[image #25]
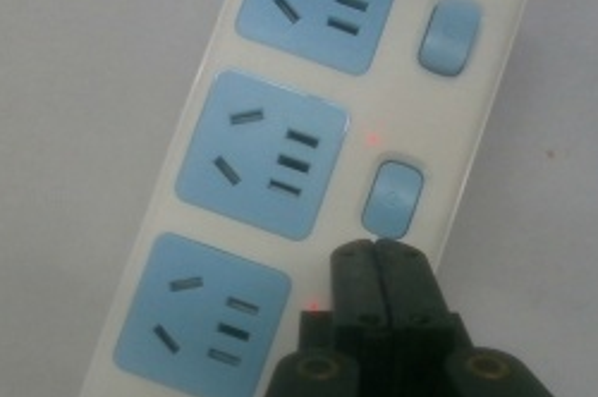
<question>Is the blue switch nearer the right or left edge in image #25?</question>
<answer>Right</answer>
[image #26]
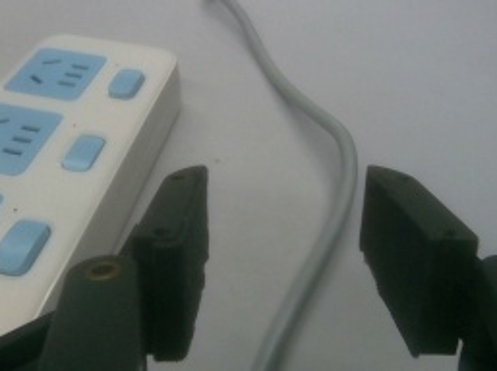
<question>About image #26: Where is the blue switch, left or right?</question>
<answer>Left</answer>
